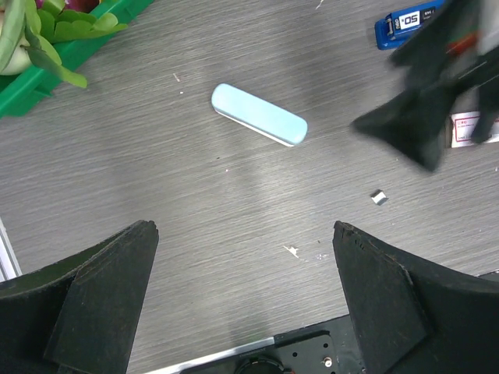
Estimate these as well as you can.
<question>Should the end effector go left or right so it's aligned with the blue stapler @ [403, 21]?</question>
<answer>right</answer>
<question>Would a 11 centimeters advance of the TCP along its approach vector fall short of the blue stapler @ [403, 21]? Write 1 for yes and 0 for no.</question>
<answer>1</answer>
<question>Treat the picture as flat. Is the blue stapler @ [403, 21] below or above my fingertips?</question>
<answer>above</answer>
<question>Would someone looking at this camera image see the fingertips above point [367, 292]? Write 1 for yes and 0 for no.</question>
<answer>1</answer>
